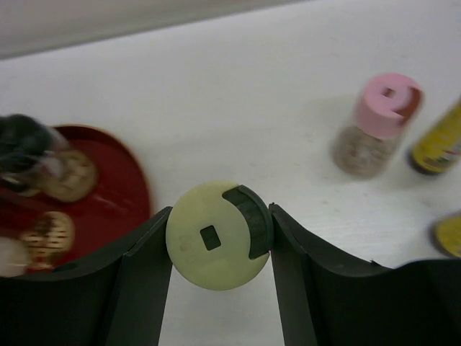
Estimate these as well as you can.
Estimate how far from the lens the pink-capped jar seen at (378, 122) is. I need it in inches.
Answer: 9.4
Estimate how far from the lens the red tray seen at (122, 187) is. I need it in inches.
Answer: 14.0
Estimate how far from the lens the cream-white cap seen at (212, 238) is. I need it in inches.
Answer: 4.7
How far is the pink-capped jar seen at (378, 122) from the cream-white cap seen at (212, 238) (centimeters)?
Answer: 19.1
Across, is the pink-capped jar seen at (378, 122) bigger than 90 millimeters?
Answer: nope
